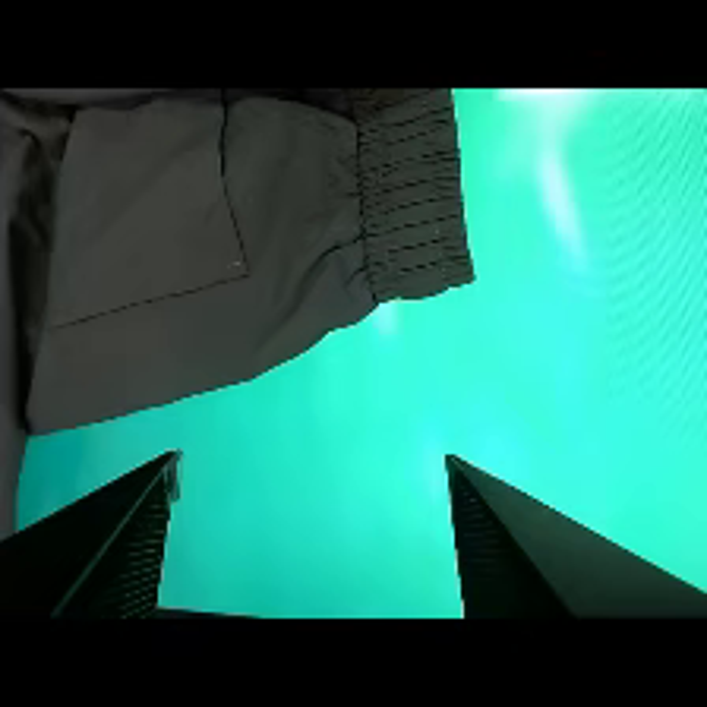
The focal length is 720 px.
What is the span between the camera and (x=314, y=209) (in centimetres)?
38.6

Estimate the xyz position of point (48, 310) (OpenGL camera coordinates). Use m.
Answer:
(-0.152, 0.048, -0.426)

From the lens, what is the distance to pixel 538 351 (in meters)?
0.35

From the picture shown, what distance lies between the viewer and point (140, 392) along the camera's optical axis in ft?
1.41

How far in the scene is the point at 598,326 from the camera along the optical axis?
13.46 inches

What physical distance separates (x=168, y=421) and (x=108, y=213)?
0.13 m

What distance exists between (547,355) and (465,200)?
0.09 metres

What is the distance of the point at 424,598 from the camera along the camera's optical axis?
0.38 metres

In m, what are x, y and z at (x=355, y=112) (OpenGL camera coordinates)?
(0.025, 0.146, -0.376)

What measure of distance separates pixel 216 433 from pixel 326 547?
0.302 feet

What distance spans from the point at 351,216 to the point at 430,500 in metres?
0.15

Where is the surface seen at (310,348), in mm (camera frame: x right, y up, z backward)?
(2, 24, -398)

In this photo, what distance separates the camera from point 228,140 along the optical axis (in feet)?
1.30

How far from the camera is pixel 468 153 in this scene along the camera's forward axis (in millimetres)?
360

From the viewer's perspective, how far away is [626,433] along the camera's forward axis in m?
0.34

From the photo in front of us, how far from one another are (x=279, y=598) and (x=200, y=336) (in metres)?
0.16

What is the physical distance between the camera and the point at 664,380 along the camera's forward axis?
0.33 m

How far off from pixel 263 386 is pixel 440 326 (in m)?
0.11
